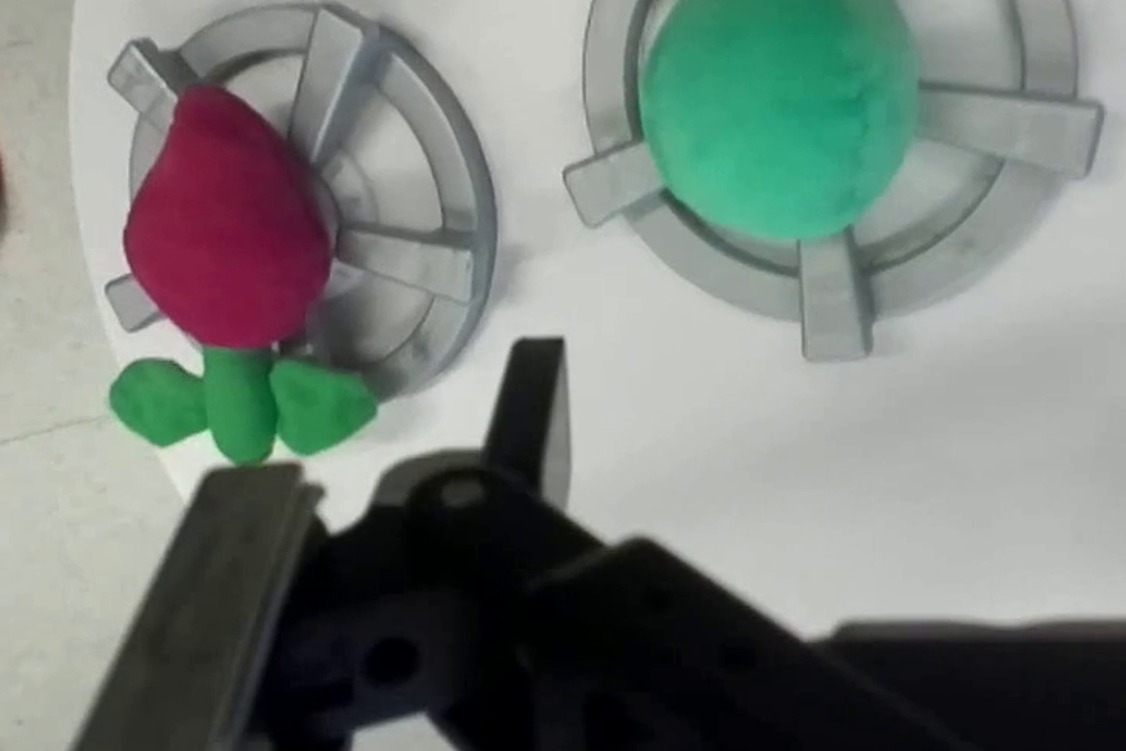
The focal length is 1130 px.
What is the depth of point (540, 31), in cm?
34.4
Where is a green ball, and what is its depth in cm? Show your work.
Location: (781, 57)
Edge pixels: (661, 31), (905, 153)
Size in pixels = √((905 - 661)² + (153 - 31)²) = 273 px
True size ≈ 6.3 cm
Depth = focal length · true size / size in pixels = 1130 · 6.3 / 273 = 26.1 cm
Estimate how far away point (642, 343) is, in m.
0.360
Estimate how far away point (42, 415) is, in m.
1.093
